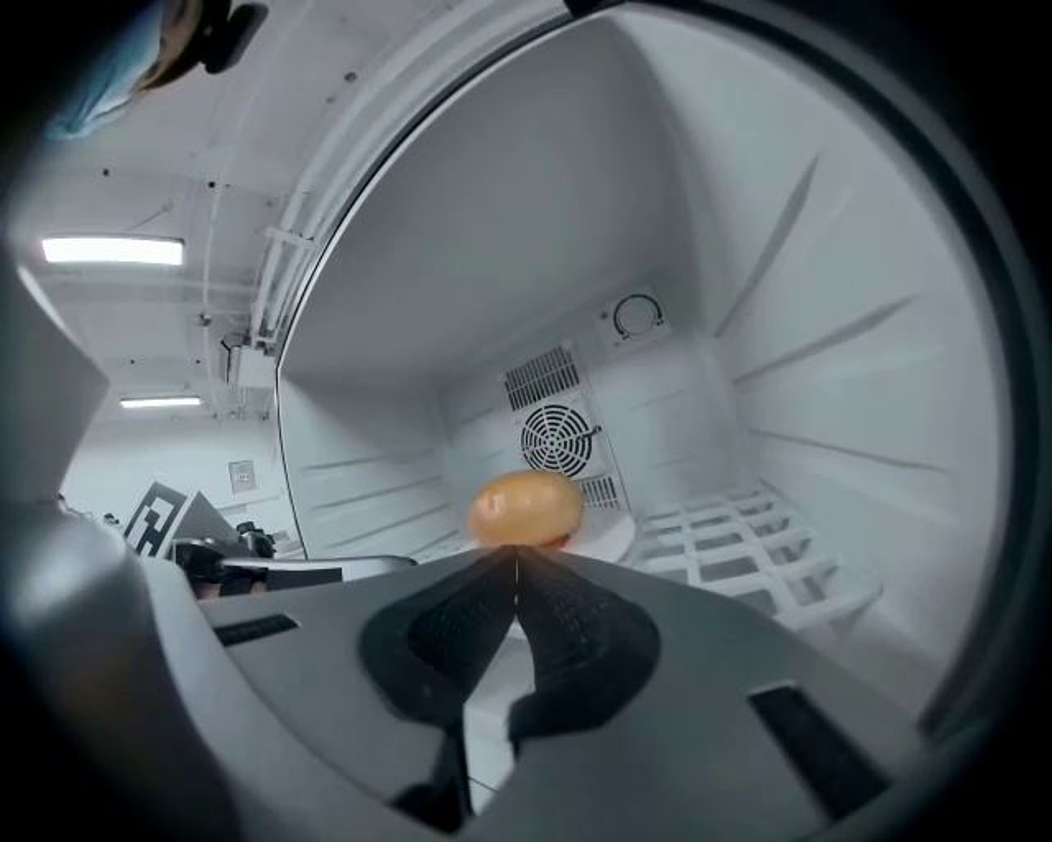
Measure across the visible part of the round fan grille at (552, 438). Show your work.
Physical size ~ 7.9 cm
Endpoints: (522, 429), (590, 449)
Size in the image = sqrt((590 - 522)**2 + (449 - 429)**2) = 71 px
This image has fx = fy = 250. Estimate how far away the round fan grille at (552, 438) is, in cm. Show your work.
Depth = focal length * physical size / size in the image = 250 * 7.9 / 71 = 27.8 cm
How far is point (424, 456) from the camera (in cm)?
32.6
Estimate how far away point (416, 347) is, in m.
0.251
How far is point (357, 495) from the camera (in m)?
0.236
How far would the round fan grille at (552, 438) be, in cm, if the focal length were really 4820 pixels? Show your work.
Depth = focal length * physical size / size in the image = 4820 * 7.9 / 71 = 536.3 cm
